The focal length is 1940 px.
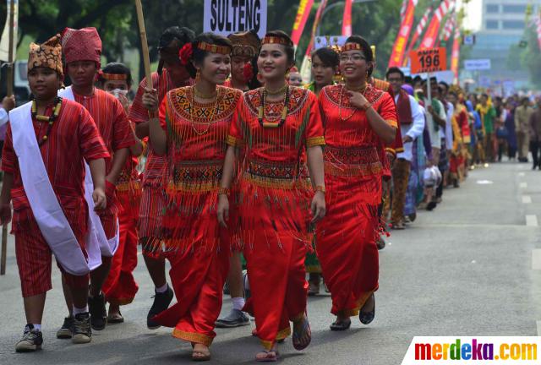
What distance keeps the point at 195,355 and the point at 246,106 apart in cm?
144

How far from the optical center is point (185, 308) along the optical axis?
1081cm

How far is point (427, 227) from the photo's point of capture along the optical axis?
23.6 meters

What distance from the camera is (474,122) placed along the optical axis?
4497 cm

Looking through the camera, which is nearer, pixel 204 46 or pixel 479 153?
pixel 204 46

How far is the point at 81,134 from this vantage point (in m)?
11.2

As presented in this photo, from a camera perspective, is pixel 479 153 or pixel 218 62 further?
pixel 479 153

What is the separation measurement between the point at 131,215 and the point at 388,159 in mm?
1877

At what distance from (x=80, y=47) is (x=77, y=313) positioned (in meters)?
1.62

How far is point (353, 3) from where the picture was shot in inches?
3042

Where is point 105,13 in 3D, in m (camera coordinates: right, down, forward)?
(-4.31, -4.42, 50.63)

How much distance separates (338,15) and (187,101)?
2585 inches

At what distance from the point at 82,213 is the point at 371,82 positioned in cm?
367

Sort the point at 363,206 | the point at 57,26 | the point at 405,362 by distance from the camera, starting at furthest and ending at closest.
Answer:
the point at 57,26, the point at 363,206, the point at 405,362

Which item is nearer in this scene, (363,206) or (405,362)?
(405,362)

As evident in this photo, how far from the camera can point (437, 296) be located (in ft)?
47.2

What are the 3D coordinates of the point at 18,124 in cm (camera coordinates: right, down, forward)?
(-144, -33, 1109)

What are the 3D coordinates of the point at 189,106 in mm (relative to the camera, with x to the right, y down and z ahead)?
(-460, -436, 11044)

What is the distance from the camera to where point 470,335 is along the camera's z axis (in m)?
11.7

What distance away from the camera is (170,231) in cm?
1118

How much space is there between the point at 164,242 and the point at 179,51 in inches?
48.2

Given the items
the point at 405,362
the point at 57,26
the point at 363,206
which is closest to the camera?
the point at 405,362

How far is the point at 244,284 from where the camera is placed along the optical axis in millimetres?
12972
